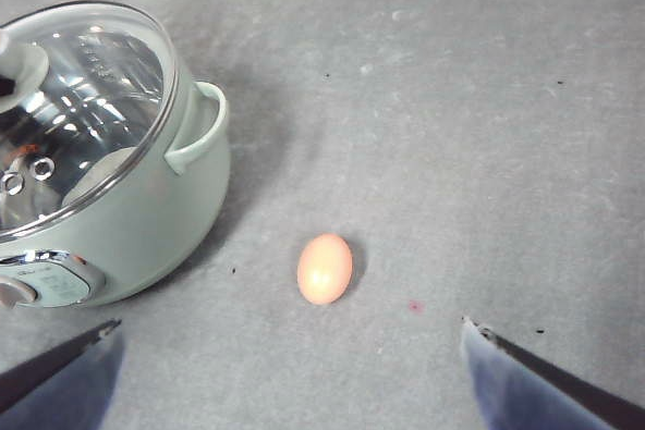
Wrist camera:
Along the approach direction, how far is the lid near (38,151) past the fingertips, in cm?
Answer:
Approx. 34.8 centimetres.
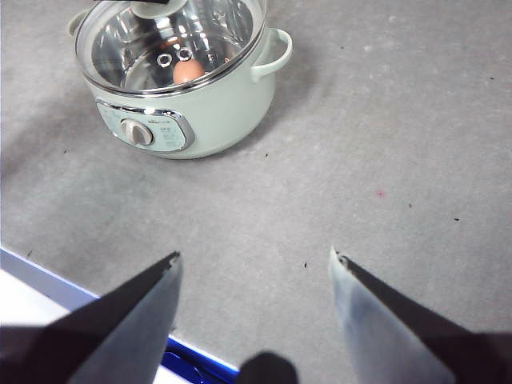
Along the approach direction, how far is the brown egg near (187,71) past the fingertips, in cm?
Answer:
Approx. 41.1 centimetres.
